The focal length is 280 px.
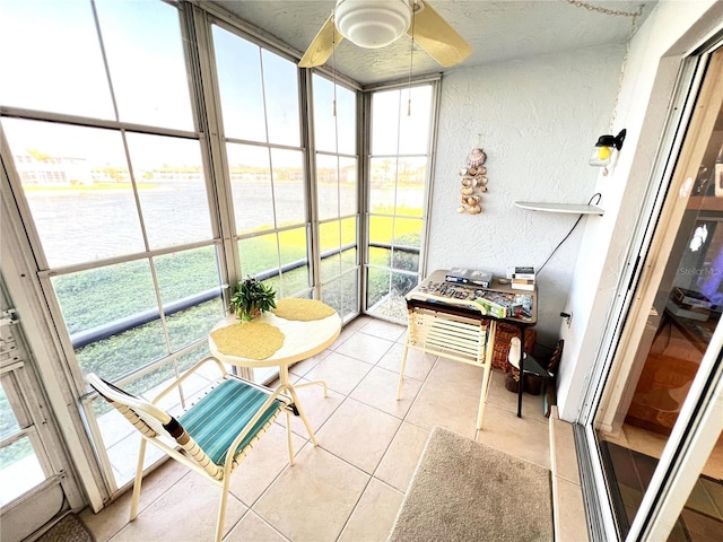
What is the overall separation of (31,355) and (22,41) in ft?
3.83

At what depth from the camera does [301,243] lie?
2348 mm

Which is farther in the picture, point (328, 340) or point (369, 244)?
point (369, 244)

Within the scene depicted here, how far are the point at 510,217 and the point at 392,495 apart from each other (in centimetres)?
218

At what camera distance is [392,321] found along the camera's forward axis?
3.26 meters

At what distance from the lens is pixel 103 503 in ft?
4.51

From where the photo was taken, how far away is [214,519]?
1.34 metres

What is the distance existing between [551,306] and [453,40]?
7.19ft

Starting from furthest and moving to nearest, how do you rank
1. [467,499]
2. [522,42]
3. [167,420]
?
1. [522,42]
2. [467,499]
3. [167,420]

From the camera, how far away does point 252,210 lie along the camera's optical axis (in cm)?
188

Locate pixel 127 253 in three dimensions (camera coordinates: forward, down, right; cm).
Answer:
(131, -8, -110)

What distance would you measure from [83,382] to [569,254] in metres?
3.15

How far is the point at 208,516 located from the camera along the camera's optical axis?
1349 millimetres

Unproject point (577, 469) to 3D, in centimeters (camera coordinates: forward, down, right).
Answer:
(151, 108, 118)

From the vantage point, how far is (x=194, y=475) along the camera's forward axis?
5.11ft

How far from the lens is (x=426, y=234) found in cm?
278

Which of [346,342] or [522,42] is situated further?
[346,342]

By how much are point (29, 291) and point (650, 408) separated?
2.84 m

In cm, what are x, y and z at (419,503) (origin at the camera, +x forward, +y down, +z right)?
(140, 117, 29)

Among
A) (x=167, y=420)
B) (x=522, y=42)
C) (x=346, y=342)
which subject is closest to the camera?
(x=167, y=420)

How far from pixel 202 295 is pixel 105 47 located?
1207mm

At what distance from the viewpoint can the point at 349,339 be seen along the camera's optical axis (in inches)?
115

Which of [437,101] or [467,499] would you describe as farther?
[437,101]
